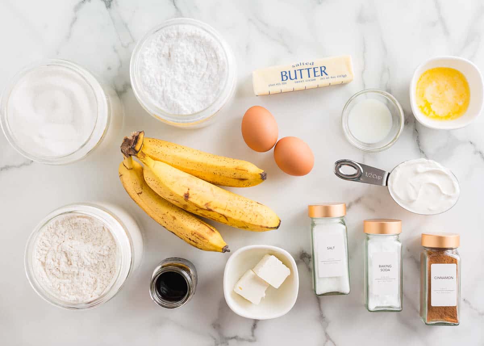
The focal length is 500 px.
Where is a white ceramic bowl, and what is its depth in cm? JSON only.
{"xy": [273, 294], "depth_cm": 61.5}
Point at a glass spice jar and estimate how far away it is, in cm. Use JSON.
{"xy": [440, 279], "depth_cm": 58.6}
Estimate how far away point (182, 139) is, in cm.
62.7
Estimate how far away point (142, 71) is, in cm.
57.7
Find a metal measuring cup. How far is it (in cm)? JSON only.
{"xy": [375, 178], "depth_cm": 60.0}
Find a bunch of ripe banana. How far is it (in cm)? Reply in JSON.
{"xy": [191, 190], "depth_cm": 55.5}
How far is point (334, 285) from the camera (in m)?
0.599
